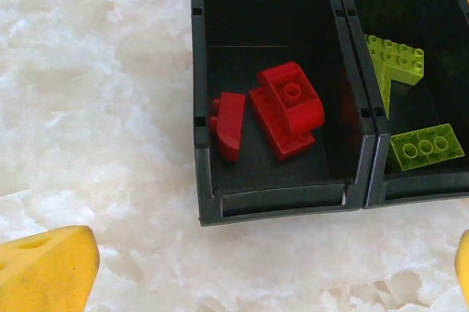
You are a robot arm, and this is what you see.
**Which way should the lime green lego located at (415,149) slide to get farther from the centre of the photo, right or left?**
Right.

**If the image centre were the origin and the x-axis pointed right, would the green brick located at (403,61)'s x value be positive or negative?**
Positive.

